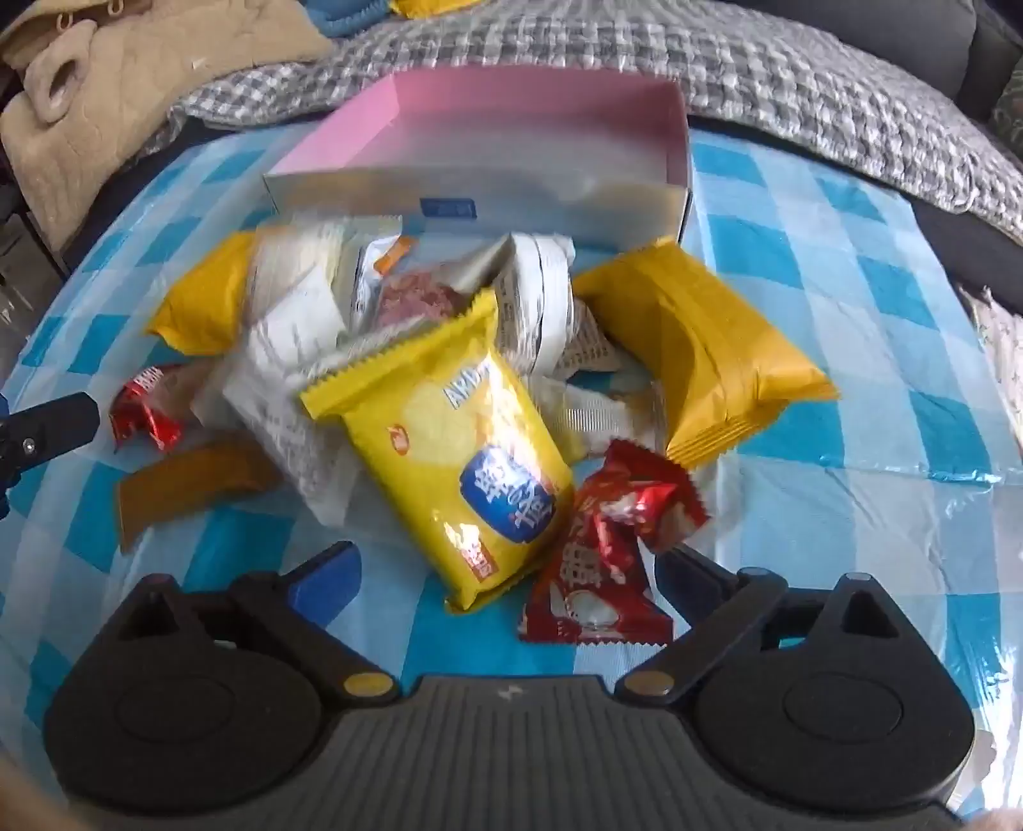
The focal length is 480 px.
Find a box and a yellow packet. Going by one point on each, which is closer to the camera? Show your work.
Box: pixel (584, 154), depth: about 29.7 cm
Yellow packet: pixel (438, 417), depth: about 13.5 cm
Comparison: 13.5 < 29.7
Closer to the camera: yellow packet
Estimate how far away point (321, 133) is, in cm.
27.3
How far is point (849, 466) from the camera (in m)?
0.171
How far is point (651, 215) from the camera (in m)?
0.211
